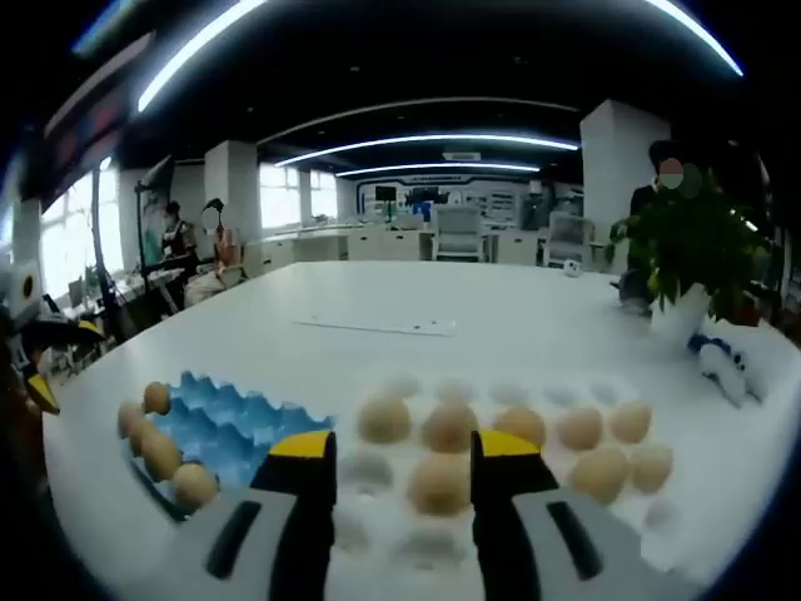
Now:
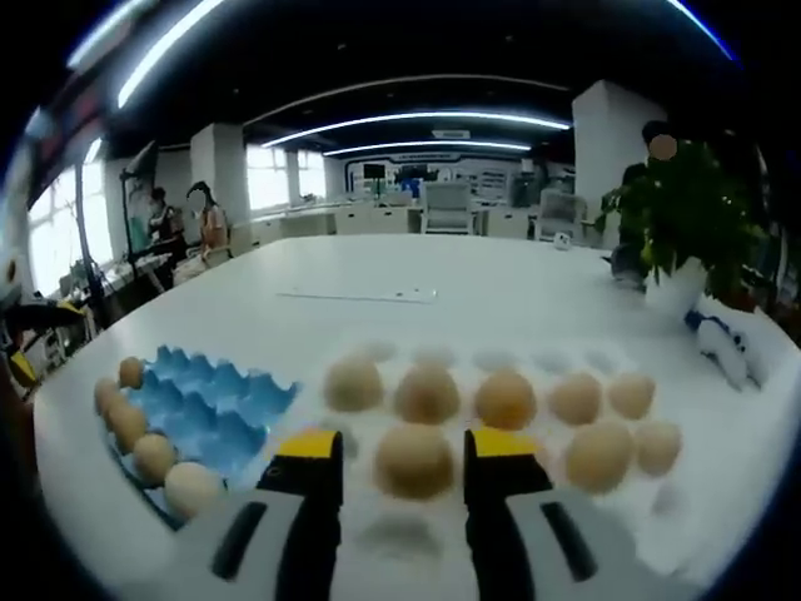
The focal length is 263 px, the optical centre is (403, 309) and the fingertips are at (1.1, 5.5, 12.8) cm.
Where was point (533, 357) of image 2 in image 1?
[544, 390]
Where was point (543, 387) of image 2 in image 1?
[552, 417]
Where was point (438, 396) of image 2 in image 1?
[460, 428]
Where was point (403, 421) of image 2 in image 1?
[431, 451]
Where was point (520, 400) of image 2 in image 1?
[531, 430]
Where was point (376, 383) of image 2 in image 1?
[404, 418]
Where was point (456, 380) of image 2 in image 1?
[476, 413]
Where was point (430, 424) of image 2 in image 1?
[454, 453]
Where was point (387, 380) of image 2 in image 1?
[414, 414]
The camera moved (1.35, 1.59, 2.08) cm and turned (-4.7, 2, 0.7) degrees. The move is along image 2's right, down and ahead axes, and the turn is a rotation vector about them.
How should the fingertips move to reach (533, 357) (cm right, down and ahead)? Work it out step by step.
In image 1: (544, 390)
Lens distortion: too large to triangulate
Depth ≈ 20.5 cm
Right of the camera ≈ 11.2 cm
Down from the camera ≈ 4.2 cm
Offset = (right, down, depth) - fingertips = (11.2, 4.2, 20.5) - (1.1, 5.5, 12.8) = (10.1, -1.3, 7.7) cm
Would the fingertips close on that exact spot? no
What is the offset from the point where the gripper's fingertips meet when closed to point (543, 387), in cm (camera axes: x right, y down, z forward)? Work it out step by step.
In image 1: (552, 417)
Lens distortion: too large to triangulate
Depth ≈ 16.4 cm
Right of the camera ≈ 10.1 cm
Down from the camera ≈ 5.6 cm
Offset = (right, down, depth) - fingertips = (10.1, 5.6, 16.4) - (1.1, 5.5, 12.8) = (9.0, 0.1, 3.6) cm
Would the fingertips close on that exact spot? no
